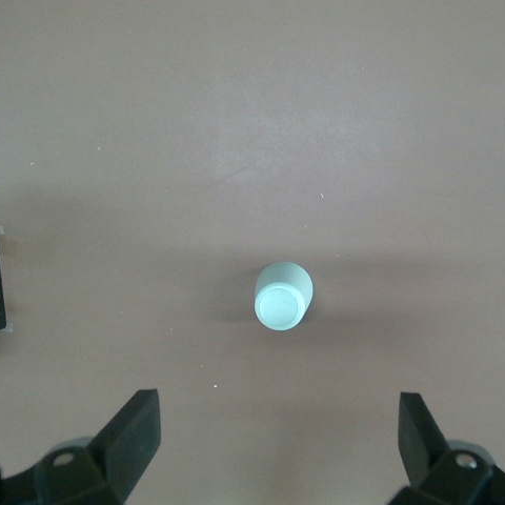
Euclidean distance, fingertips → the light blue cup? Reply in plain English.
The light blue cup is located 293 mm from the end effector's fingertips.
